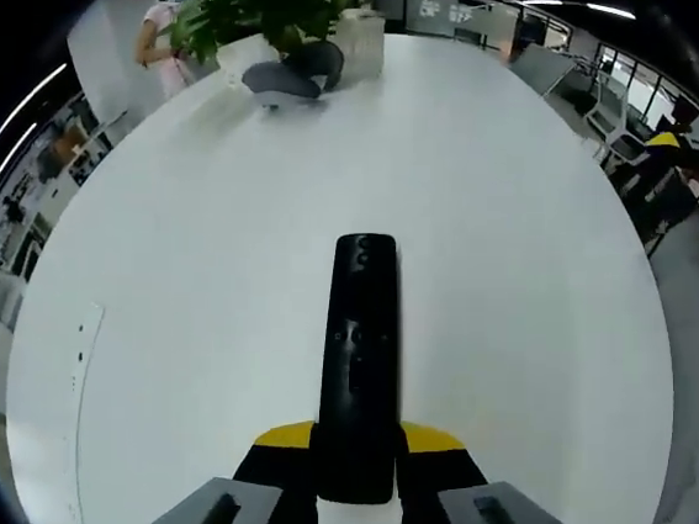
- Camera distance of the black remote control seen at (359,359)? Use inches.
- 4.6 in.
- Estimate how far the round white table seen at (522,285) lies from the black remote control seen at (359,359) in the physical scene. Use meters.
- 0.127 m.
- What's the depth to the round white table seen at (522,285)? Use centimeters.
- 15.4 cm.
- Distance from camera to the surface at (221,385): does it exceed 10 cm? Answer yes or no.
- Yes.
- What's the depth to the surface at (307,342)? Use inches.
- 5.8 in.
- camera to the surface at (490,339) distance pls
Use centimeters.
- 13.7 cm.
